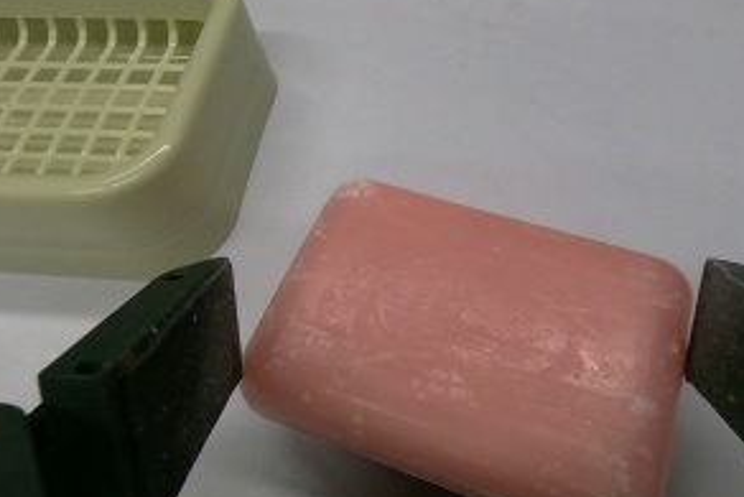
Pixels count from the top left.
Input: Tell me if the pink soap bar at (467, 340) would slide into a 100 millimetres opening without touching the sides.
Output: Yes.
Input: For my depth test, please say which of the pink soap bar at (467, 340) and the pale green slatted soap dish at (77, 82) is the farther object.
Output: pale green slatted soap dish
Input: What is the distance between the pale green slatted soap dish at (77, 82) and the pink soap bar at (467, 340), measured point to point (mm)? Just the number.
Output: 146
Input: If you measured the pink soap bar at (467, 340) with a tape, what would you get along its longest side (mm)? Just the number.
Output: 61
